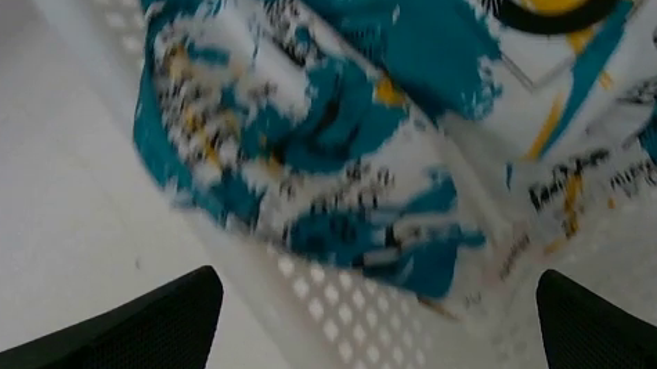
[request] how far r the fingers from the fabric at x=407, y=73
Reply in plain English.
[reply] About 63 mm from the fabric.
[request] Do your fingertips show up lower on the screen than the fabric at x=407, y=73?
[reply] Yes.
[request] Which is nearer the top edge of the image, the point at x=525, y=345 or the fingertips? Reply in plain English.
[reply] The fingertips are nearer the top of the image than the point at x=525, y=345.
